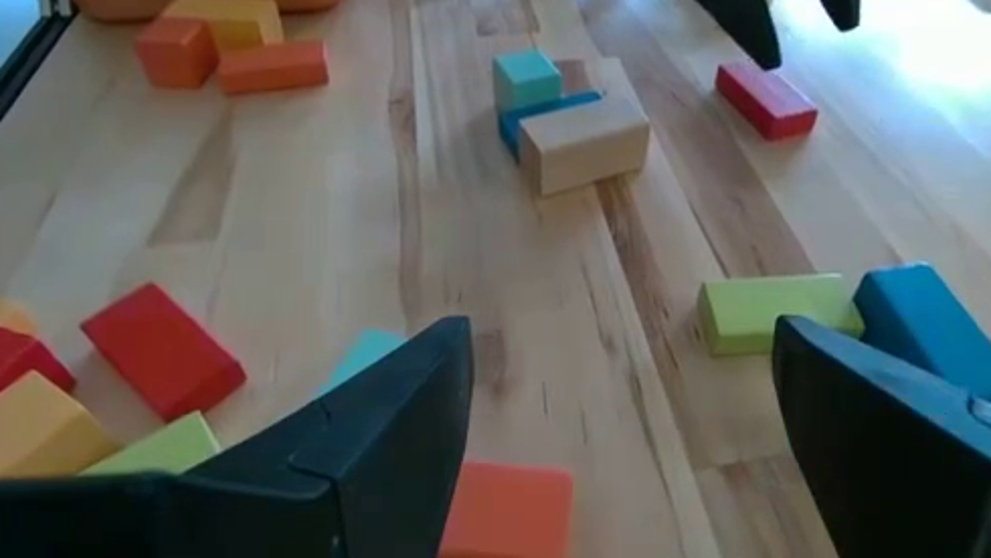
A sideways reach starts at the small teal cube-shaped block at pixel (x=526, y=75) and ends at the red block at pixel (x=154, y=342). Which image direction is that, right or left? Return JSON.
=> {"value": "left"}
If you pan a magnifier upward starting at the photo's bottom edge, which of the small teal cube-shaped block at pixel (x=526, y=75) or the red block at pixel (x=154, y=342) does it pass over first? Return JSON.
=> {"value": "the red block"}
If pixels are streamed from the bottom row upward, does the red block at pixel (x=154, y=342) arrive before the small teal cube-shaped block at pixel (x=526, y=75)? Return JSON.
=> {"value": "yes"}
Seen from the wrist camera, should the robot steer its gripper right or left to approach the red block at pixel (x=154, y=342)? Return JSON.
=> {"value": "left"}
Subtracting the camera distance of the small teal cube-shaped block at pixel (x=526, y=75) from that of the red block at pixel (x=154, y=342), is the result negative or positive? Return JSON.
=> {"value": "negative"}
